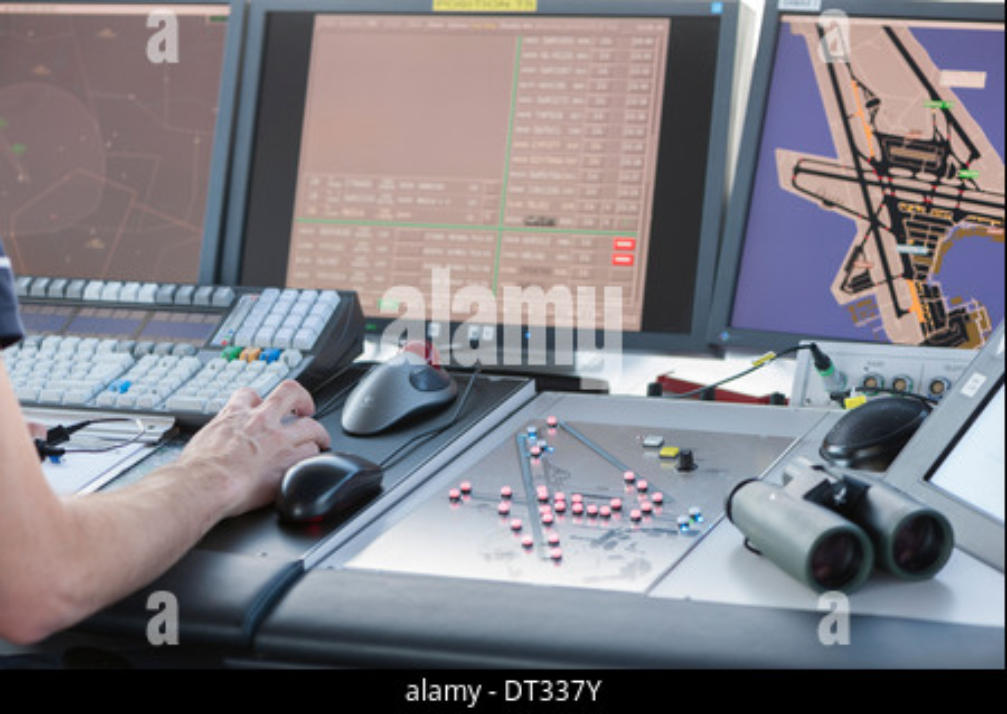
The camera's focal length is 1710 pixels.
Q1. Give your best guess for how wide the flight data screen near x=480, y=160 is. Report lengths in feet.
A1. 1 foot

Q2. From this vantage point, how far off is the computer mouse near x=397, y=395? Report lengths in feet.
A2. Its depth is about 4 feet.

Q3. In this picture, how far from the camera is the flight data screen near x=480, y=160? Report lengths in feet.
A3. About 5 feet.

Q4. The binoculars near x=840, y=527 is how far from the camera? Report lengths in feet.
A4. It's about 3 feet away.

